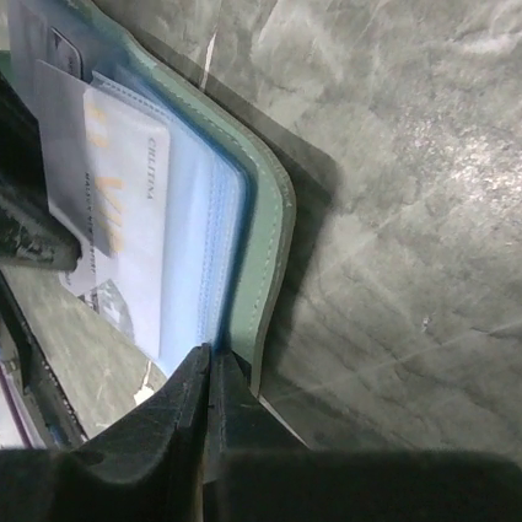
1. How much reach is still needed along the approach axis to get level with the pale whitish card at (105, 141)? (in centimeters) Number only.
4.6
2. How much lateral travel brings the tool tip in line with the pale whitish card at (105, 141)? (in centimeters)
left 3.0
